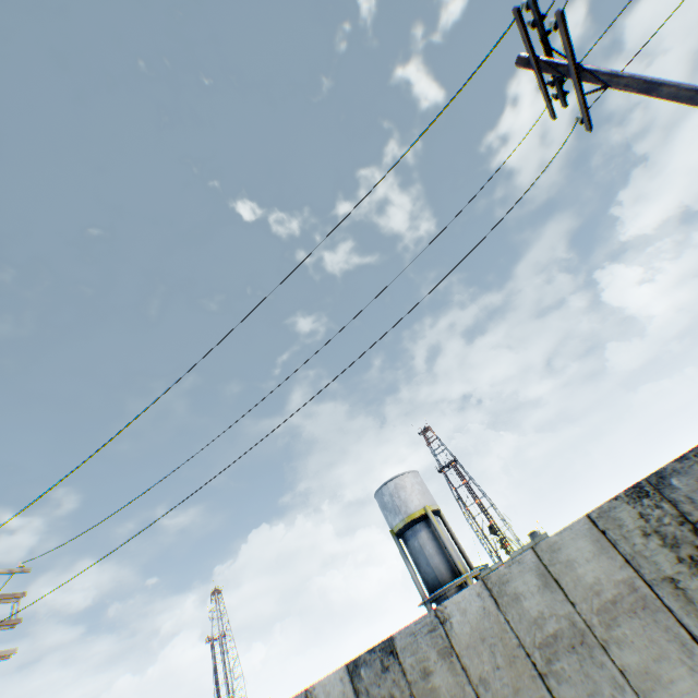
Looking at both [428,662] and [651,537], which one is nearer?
[651,537]

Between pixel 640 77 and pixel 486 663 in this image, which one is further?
pixel 486 663

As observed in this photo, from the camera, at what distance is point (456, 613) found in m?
7.14

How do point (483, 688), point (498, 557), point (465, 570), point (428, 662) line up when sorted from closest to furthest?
point (483, 688) → point (428, 662) → point (465, 570) → point (498, 557)

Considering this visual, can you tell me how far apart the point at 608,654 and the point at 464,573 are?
19.3m

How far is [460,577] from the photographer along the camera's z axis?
21.9 metres

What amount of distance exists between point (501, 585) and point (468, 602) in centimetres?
77

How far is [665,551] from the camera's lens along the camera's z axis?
5.99m

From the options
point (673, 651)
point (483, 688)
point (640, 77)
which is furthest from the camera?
point (483, 688)

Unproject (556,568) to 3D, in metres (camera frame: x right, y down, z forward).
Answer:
(3.94, 4.17, 6.62)

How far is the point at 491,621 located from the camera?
22.3 ft

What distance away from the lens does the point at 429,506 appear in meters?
25.6

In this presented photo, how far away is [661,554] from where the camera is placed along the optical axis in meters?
6.00

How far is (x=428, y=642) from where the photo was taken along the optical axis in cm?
718

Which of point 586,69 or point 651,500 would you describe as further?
point 651,500

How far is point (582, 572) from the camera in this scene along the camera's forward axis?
6.42m

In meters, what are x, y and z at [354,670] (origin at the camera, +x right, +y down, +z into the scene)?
(0.13, 7.04, 7.65)

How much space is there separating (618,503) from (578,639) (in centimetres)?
246

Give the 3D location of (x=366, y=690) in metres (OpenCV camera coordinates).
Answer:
(0.38, 7.23, 7.38)

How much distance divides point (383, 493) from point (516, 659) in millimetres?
21212

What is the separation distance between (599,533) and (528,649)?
2.47 metres

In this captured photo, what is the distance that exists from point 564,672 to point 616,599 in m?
1.55

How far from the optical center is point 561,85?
6.58 metres
